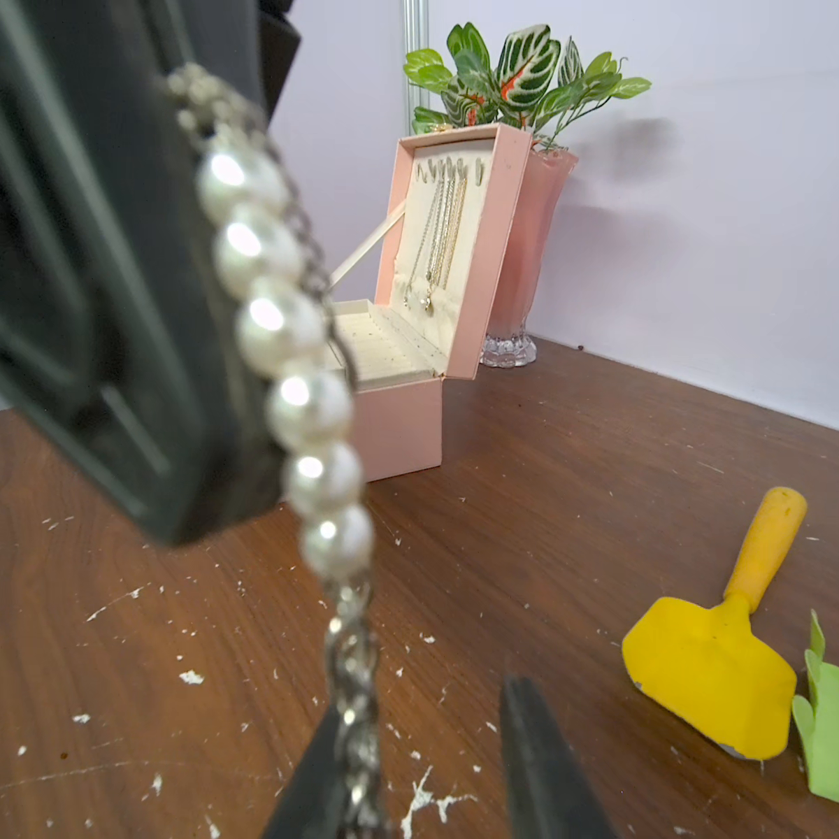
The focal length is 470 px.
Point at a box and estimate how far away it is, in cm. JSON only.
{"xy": [413, 347], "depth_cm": 42.4}
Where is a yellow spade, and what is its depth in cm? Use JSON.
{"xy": [698, 662], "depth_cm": 24.6}
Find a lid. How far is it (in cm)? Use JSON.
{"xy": [488, 149], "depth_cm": 37.1}
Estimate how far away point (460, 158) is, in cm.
41.4
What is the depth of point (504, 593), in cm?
30.1
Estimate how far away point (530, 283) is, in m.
0.582
